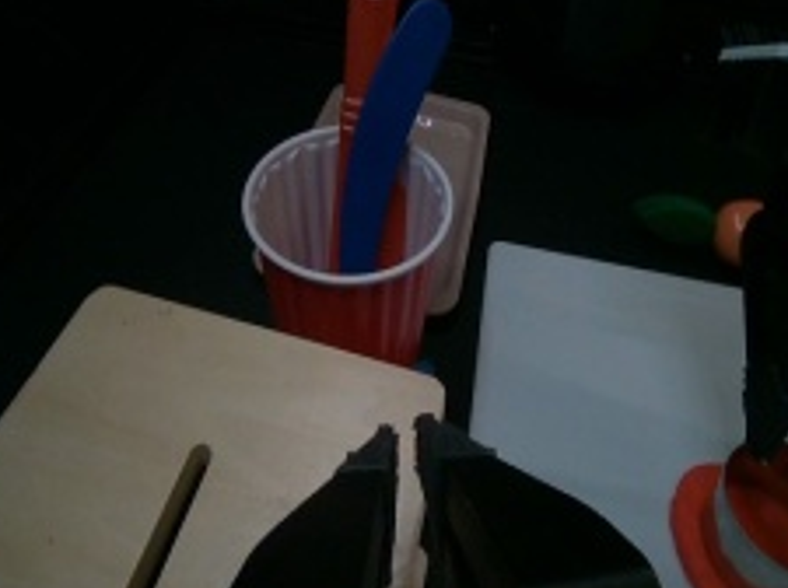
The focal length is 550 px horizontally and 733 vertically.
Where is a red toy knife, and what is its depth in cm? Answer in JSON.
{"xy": [369, 12], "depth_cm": 25.9}
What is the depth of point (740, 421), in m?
0.312
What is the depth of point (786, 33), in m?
0.550
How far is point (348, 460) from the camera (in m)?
0.121
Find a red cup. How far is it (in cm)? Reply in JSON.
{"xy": [355, 316], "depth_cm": 23.3}
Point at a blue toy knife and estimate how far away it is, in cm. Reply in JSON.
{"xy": [404, 117], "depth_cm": 26.9}
